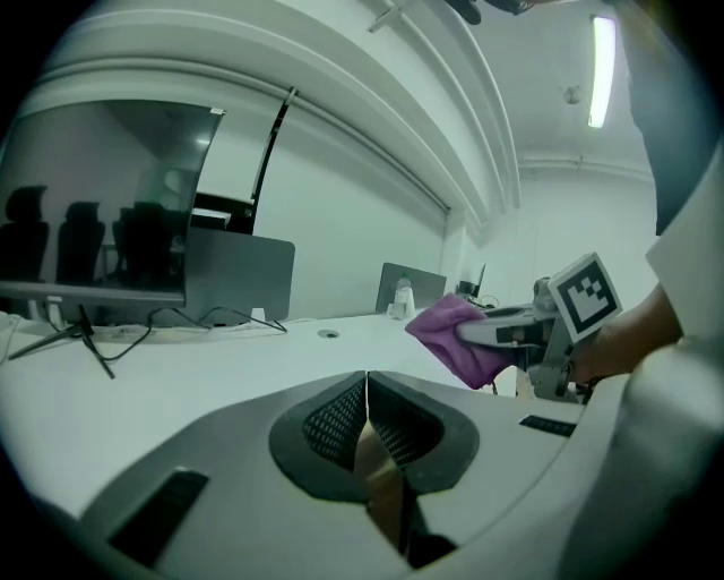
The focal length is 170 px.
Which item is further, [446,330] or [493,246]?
[493,246]

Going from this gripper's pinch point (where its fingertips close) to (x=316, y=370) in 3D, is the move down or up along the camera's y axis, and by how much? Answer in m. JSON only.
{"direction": "down", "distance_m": 0.106}

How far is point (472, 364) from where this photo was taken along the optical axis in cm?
19.3

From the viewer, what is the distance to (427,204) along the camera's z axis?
4.609 feet

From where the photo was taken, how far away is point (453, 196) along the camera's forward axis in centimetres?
143.1

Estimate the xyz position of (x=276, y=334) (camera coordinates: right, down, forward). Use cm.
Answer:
(-23.1, 12.1, 42.3)

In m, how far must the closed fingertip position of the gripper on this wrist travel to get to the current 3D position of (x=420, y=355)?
0.382

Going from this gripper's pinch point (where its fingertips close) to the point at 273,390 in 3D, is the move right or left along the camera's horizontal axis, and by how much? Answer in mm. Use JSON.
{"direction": "left", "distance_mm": 151}

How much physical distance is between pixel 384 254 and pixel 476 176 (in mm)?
1466

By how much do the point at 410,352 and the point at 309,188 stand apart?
80.7 centimetres

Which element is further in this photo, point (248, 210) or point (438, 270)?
point (438, 270)

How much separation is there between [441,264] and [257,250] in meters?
1.747

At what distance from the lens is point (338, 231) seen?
87.3 centimetres

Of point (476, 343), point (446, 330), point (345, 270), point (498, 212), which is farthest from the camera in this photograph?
point (498, 212)

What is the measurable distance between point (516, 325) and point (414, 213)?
135.1 centimetres

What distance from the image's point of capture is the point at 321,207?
785mm

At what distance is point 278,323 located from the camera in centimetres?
47.7

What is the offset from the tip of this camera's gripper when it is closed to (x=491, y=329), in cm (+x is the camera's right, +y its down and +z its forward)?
(14.2, -0.7, 5.9)

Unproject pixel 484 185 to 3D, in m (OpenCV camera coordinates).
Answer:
(1.496, -1.282, 1.640)

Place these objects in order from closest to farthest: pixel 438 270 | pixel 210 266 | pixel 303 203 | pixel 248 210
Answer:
pixel 210 266
pixel 248 210
pixel 303 203
pixel 438 270

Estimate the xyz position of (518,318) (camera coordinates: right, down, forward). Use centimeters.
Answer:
(17.6, 3.3, 15.2)

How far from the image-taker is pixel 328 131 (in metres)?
0.700

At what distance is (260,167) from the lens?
1.835 ft

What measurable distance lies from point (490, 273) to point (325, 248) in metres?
2.356

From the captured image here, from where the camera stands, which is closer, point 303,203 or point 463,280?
point 303,203

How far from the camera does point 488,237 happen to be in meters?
2.106

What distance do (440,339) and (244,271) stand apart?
0.457 m
